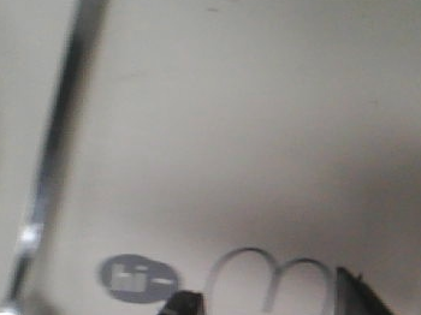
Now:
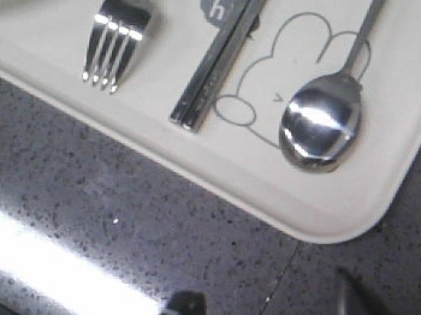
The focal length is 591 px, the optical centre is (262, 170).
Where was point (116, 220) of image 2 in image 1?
out of view
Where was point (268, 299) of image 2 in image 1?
out of view
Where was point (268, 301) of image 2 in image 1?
out of view
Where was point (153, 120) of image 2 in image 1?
out of view
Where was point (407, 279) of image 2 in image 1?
out of view
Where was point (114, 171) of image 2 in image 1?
out of view
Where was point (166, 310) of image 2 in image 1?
on the gripper
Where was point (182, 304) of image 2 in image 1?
on the gripper
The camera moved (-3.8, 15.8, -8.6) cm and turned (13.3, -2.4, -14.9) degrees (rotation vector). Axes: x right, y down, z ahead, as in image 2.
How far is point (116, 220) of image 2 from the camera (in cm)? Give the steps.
Same point in image 1: out of view, so can't triangulate
Depth by eye ≈ 28.1 cm
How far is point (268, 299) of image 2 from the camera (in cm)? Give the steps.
Same point in image 1: out of view, so can't triangulate
Depth by eye ≈ 27.6 cm
